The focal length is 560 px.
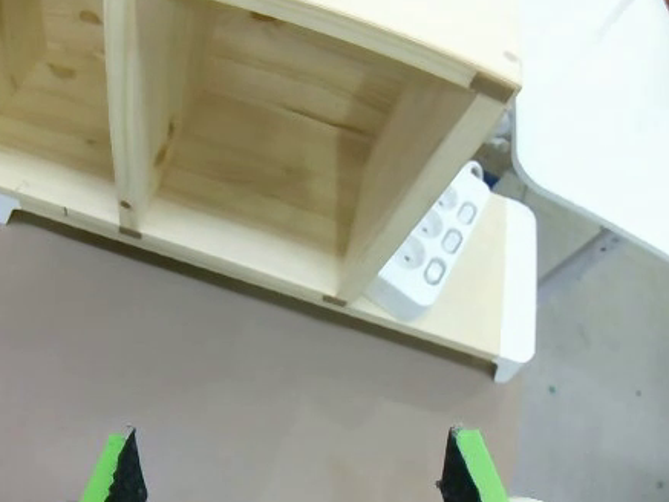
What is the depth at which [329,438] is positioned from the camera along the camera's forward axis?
480 millimetres

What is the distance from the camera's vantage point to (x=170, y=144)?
46.8 centimetres

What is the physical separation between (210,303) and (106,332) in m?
0.101

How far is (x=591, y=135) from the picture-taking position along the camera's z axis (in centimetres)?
85.9

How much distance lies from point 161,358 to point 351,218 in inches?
8.51

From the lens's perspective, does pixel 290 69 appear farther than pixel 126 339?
Yes

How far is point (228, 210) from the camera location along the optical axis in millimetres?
484

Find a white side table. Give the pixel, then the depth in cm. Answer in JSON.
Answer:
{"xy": [617, 83], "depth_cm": 98.6}

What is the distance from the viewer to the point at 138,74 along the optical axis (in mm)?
306

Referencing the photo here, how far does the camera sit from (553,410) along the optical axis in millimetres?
1609

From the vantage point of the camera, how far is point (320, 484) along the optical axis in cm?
45.8

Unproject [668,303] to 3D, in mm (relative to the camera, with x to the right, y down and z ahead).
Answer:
(1385, 192, 2008)

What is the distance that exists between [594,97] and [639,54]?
337 mm

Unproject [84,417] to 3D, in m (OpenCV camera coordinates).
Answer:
(-0.211, 0.140, 0.424)

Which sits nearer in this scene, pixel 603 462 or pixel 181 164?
pixel 181 164

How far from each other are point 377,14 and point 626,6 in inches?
53.00

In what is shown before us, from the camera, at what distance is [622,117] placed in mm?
928
